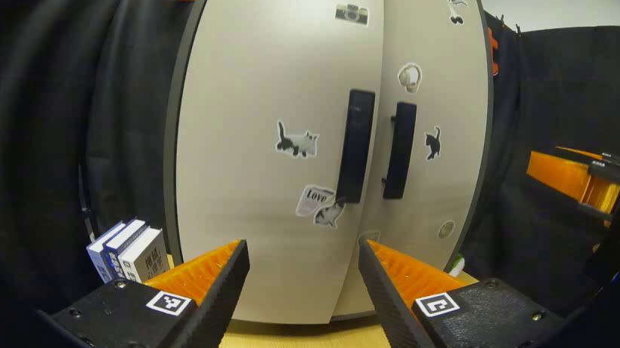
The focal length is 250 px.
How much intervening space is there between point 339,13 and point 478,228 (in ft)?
3.427

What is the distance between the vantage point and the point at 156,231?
1.528ft

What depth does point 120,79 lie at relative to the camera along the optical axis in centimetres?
47.8

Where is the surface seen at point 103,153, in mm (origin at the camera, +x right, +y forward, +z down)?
(-569, 489, -35)

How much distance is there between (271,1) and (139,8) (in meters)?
0.601

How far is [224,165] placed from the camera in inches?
10.80

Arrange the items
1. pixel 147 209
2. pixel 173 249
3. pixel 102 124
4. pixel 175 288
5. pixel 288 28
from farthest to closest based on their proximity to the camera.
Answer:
pixel 147 209 → pixel 102 124 → pixel 173 249 → pixel 288 28 → pixel 175 288

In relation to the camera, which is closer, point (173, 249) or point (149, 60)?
point (173, 249)

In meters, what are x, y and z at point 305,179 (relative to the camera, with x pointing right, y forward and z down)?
(-0.006, 0.288, 0.007)

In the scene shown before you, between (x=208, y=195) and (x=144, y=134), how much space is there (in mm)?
482

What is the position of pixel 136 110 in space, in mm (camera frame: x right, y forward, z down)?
(-498, 539, -184)

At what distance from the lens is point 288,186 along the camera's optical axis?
28.8 centimetres

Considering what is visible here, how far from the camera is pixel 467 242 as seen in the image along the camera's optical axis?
2.852ft

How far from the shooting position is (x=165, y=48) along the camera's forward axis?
51.5 cm

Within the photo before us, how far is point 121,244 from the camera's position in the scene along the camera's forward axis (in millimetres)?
333

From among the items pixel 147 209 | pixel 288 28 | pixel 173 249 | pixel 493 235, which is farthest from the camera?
pixel 493 235

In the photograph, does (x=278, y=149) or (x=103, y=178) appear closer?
(x=278, y=149)

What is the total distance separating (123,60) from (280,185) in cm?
64.4

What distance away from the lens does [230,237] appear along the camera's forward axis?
0.979 ft

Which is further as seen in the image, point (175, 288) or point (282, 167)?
point (282, 167)

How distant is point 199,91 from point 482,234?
1.132m

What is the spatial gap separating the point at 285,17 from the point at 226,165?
8.61 inches

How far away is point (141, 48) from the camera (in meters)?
0.483
